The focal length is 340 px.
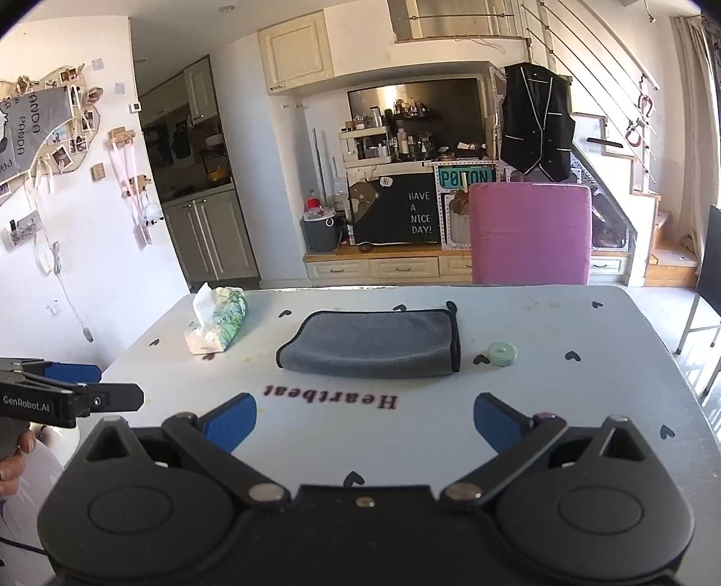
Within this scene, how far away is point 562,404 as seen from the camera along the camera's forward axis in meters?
0.407

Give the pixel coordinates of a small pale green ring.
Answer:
[501,352]

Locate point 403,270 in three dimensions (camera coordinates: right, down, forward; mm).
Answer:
(253, -291, 2346)

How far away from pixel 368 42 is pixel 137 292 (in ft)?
6.047

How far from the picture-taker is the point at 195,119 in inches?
80.86

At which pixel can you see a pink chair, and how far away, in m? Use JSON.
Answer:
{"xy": [529, 235], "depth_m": 1.754}

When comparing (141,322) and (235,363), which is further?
(141,322)

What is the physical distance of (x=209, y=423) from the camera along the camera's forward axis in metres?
0.093

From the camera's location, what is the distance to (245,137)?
2.050 m

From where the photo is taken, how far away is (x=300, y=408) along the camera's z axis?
49.0 centimetres

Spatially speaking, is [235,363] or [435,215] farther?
[435,215]

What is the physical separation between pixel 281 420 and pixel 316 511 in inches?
17.96

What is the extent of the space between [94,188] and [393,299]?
1.182m

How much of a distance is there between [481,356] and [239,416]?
1.571 feet

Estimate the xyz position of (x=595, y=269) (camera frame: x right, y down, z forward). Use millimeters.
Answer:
(1628, -306, 1998)

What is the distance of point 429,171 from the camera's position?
78.26 inches

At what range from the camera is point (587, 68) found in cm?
128.8

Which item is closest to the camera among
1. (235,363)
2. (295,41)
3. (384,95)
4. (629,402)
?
(629,402)

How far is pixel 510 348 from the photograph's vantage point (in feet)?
1.679
